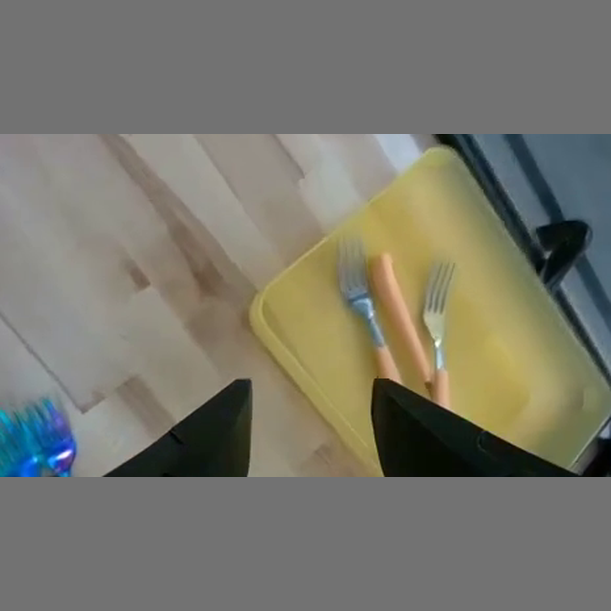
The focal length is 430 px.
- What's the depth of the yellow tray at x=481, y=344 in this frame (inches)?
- 15.3 inches.
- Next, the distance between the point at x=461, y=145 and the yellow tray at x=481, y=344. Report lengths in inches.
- 6.8 inches.
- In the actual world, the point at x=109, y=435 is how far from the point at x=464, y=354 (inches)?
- 11.6 inches.
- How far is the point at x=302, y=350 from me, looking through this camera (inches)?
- 13.0 inches.
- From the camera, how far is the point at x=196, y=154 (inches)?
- 12.4 inches.
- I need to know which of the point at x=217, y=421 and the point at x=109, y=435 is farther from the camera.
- The point at x=109, y=435.
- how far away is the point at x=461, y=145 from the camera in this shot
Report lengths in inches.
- 14.9 inches.
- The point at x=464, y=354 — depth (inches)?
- 15.1 inches.
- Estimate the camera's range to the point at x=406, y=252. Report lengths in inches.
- 14.4 inches.
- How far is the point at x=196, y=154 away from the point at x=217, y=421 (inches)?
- 11.0 inches.
